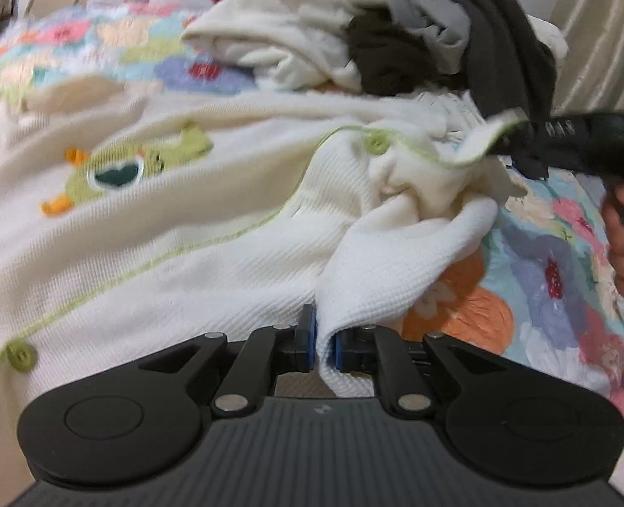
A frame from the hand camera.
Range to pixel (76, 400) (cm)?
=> 5.1
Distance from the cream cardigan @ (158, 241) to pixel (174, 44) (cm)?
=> 43.5
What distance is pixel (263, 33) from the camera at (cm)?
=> 33.2
